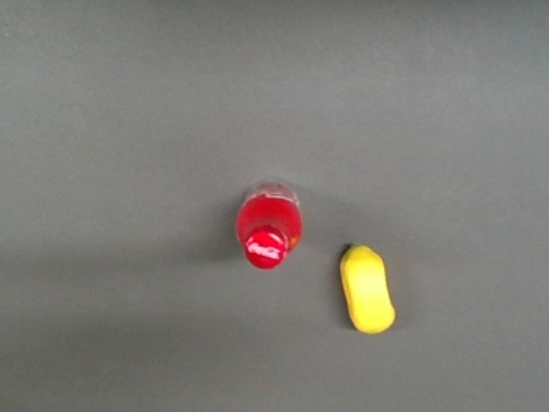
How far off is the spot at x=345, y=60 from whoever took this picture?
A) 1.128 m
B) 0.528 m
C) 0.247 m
B
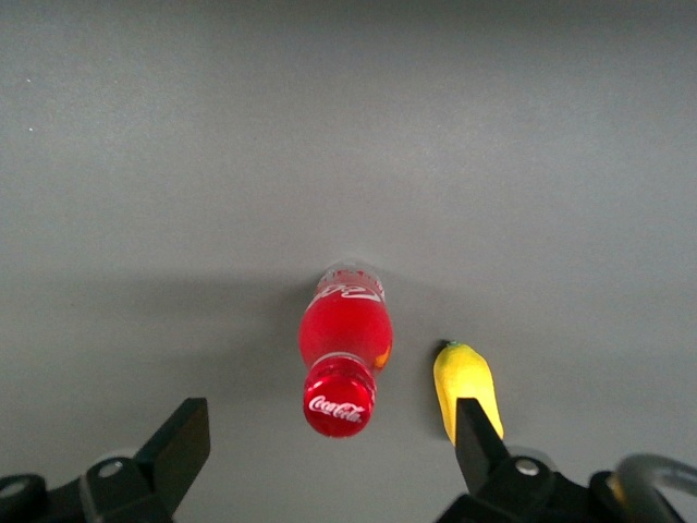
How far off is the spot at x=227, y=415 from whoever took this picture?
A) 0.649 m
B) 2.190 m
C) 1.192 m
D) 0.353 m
D
